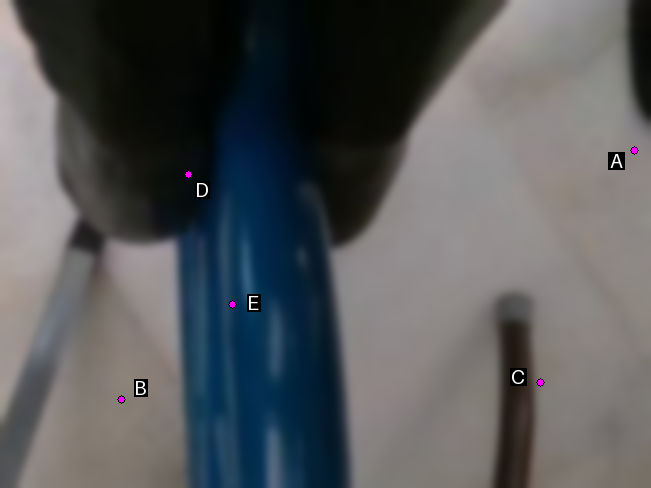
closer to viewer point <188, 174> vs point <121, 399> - point <188, 174>
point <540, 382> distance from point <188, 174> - 59.7 cm
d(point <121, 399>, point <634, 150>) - 39.4 cm
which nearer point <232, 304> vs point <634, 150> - point <232, 304>
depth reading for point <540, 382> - 64.5 cm
